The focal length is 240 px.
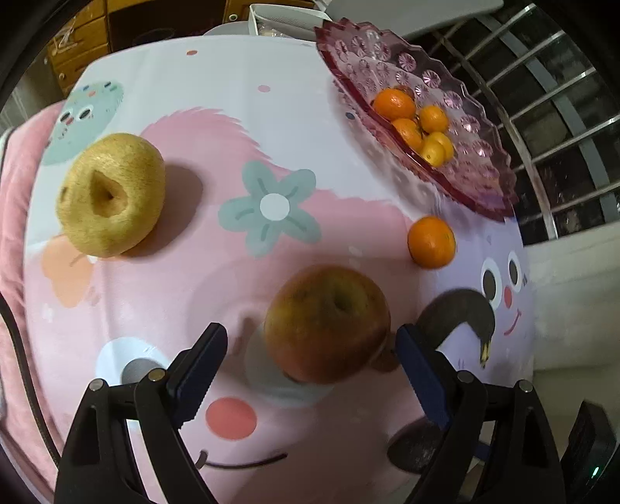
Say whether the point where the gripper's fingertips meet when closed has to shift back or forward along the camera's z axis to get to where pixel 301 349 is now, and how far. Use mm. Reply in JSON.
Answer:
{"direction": "back", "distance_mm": 31}

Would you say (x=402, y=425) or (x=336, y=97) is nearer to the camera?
(x=402, y=425)

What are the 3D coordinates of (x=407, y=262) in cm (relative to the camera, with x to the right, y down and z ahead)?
(8.4, -0.1, 19.1)

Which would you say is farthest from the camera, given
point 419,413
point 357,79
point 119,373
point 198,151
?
point 357,79

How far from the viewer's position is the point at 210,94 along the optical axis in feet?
0.526

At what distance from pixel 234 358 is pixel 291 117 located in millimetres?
194

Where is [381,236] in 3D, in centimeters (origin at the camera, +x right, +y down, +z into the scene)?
(5.9, -2.2, 18.6)

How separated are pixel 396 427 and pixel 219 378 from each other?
0.152 meters

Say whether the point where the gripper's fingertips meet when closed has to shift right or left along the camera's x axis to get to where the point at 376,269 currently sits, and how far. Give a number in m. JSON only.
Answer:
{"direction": "right", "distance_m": 0.052}

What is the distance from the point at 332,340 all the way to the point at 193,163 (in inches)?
5.84

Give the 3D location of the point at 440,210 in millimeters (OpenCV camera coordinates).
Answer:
(139, -55, 221)

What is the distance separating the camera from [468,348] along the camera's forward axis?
204 mm

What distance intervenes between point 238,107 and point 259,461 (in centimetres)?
27.8

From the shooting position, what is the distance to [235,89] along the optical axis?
0.554 ft

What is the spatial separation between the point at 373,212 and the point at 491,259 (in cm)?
20.0

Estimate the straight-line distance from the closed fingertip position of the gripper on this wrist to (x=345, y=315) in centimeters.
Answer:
3.3

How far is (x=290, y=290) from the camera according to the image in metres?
0.112

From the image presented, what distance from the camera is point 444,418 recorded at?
0.187ft

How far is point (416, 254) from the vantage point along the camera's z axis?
17.9cm

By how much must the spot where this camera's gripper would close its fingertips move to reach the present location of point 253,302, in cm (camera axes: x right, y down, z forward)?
(-3.4, -1.0, 1.4)

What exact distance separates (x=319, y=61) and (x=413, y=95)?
0.121 metres

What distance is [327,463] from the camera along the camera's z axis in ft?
0.448

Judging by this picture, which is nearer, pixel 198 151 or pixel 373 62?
pixel 198 151

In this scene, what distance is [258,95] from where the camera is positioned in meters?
0.175

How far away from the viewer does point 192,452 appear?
0.109m

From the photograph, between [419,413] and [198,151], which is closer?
[198,151]

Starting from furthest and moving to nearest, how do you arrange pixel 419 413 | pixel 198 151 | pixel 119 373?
pixel 419 413
pixel 198 151
pixel 119 373
